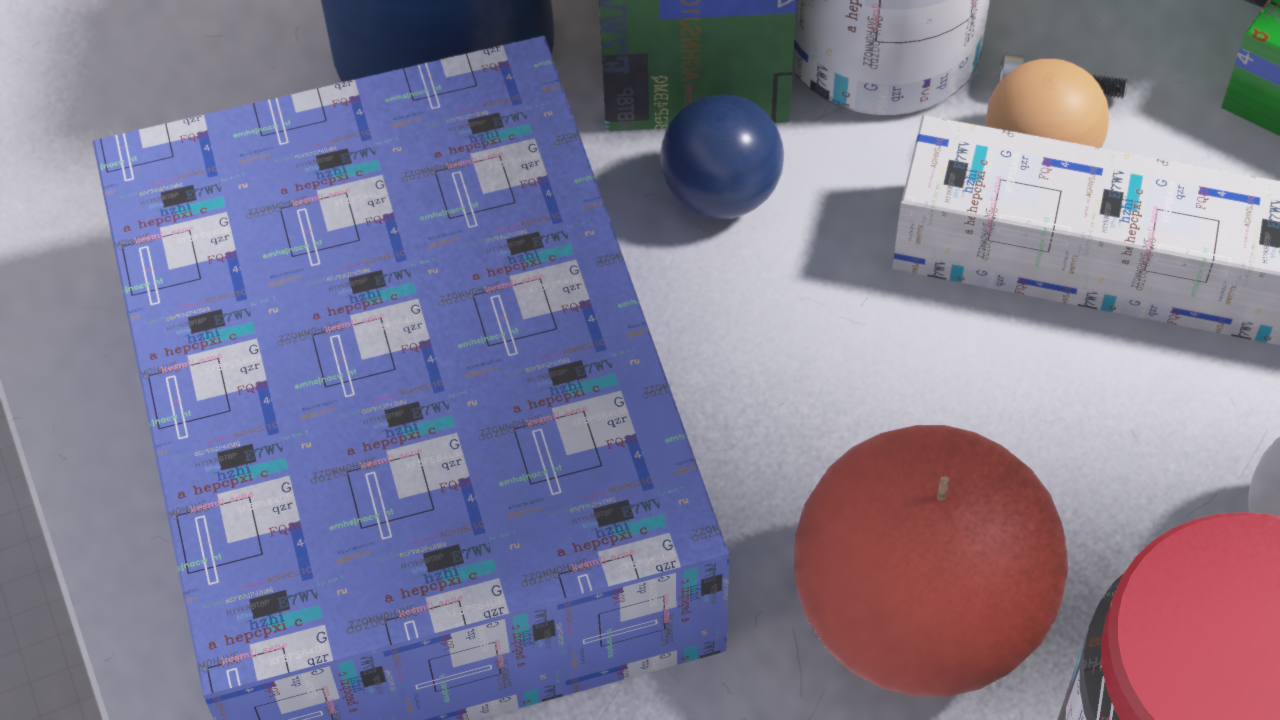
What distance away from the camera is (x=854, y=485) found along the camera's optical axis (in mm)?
645

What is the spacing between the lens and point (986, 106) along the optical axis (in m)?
0.810

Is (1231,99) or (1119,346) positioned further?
(1231,99)

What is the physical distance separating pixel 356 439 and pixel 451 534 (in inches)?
1.74

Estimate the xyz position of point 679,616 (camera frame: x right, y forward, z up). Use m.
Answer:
(0.012, 0.661, -0.077)

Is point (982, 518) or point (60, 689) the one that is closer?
point (982, 518)

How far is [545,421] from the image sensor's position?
66.2cm

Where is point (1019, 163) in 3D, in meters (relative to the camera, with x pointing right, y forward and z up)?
(0.128, 0.745, 0.066)

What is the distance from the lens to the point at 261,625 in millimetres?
626

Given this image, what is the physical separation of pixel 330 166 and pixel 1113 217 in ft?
0.848

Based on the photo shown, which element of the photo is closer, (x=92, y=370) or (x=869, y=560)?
(x=869, y=560)

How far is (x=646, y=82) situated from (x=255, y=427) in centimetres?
20.7

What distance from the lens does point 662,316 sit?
762mm

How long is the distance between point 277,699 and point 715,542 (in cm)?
13.3

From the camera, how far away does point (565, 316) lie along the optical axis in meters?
0.683

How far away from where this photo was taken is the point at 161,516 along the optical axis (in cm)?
72.2

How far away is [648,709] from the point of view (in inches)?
26.83

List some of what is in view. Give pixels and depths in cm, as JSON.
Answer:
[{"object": "box", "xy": [407, 401], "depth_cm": 66.7}]
